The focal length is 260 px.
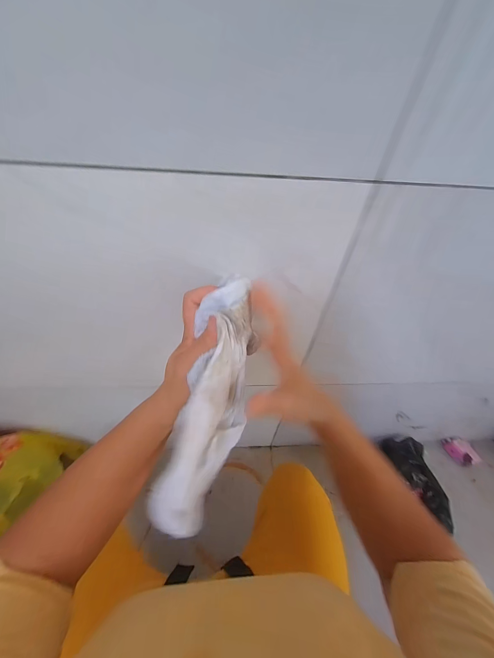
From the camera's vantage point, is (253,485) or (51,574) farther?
(253,485)

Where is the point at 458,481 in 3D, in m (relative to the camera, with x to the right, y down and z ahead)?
(0.646, 0.467, 0.803)

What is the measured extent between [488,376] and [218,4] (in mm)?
1702

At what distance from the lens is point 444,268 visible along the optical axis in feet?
4.948

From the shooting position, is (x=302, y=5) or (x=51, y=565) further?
(x=302, y=5)

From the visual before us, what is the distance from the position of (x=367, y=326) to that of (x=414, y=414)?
1.139 m

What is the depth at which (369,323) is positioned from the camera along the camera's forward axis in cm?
198.9

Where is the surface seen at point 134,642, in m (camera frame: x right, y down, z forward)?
(-0.078, 0.219, 0.184)

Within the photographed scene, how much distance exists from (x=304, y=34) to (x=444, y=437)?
1452 mm

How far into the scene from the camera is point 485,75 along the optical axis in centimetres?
126.4

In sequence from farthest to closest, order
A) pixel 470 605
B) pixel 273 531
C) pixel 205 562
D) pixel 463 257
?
pixel 463 257
pixel 205 562
pixel 273 531
pixel 470 605

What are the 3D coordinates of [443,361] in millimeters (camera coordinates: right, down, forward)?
(1021, 169, 1369)

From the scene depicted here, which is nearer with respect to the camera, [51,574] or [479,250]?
[51,574]

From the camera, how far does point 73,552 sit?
232 millimetres

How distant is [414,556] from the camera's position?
10.52 inches

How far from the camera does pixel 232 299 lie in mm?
232

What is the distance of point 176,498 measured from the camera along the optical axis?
19.4 cm

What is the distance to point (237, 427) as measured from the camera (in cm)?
27.5

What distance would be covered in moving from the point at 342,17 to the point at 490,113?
981 mm

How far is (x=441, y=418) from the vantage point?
88.8cm

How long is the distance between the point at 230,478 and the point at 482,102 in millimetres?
2059

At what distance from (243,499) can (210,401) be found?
710 millimetres

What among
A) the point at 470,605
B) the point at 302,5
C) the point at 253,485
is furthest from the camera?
the point at 302,5
